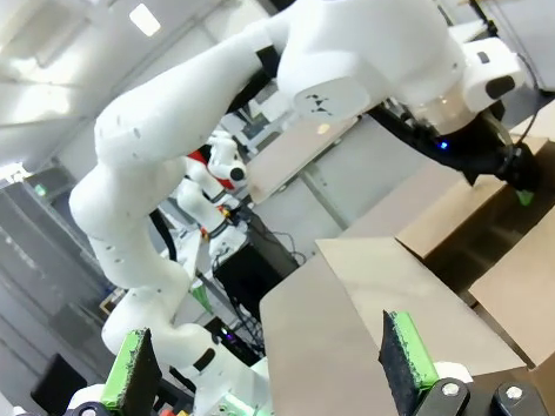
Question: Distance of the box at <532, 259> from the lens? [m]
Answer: 0.37

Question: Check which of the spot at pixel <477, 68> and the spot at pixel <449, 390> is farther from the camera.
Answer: spot at pixel <477, 68>

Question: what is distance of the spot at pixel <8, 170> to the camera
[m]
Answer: 3.63

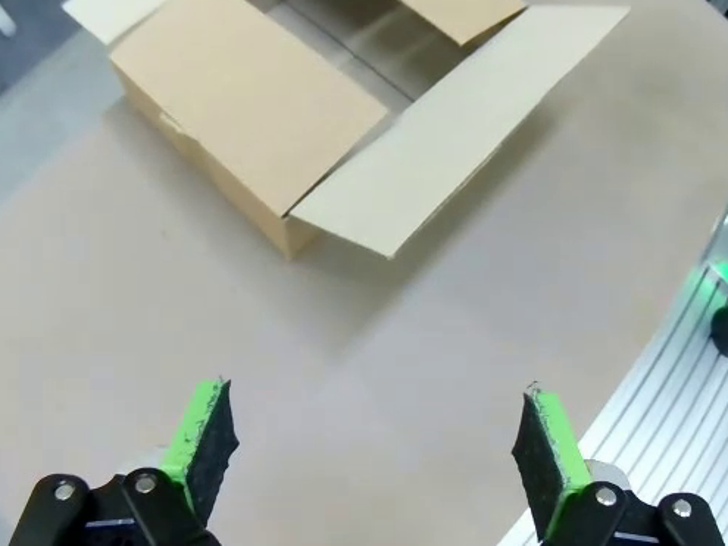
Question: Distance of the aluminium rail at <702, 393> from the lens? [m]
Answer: 0.65

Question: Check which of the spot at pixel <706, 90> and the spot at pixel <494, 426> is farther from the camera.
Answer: spot at pixel <706, 90>

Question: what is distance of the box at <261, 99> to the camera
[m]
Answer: 0.43

